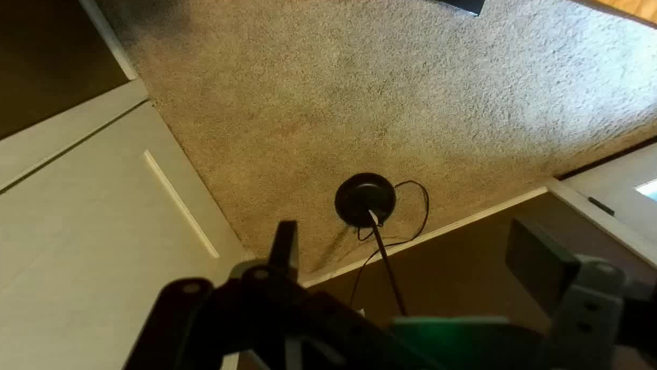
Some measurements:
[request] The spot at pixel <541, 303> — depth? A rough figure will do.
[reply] 13 centimeters.
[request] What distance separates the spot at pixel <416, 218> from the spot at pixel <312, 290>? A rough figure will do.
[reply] 49 centimeters.
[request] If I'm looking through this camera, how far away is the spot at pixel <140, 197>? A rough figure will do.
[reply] 96 centimeters.
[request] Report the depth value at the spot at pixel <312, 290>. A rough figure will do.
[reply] 152 centimeters.
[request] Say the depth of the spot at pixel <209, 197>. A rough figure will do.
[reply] 137 centimeters.
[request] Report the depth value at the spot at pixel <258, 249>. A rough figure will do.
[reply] 152 centimeters.
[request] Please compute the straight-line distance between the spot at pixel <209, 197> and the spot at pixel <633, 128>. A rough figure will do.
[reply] 152 centimeters.
